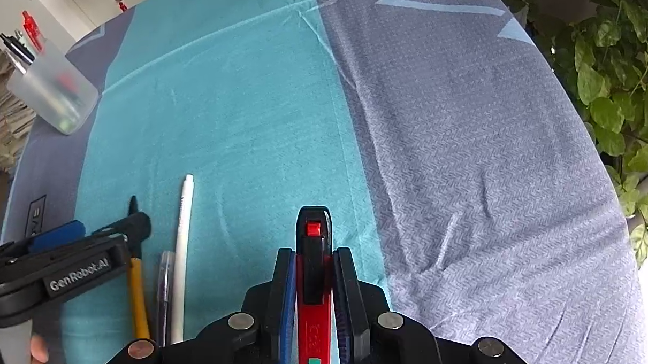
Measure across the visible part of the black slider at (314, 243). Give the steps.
Actual size ≈ 3.6 cm
Edge pixels: (314, 207), (314, 304)
Apparent size = 304 − 207 = 97 px
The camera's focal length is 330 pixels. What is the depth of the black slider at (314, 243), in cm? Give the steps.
Depth = focal length × actual size ÷ apparent size = 330 × 3.6 ÷ 97 = 12.2 cm
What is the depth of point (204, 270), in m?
0.186
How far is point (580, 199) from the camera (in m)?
0.143
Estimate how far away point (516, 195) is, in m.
0.156
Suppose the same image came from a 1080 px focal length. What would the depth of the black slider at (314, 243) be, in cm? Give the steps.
Depth = focal length × actual size ÷ apparent size = 1080 × 3.6 ÷ 97 = 40.1 cm
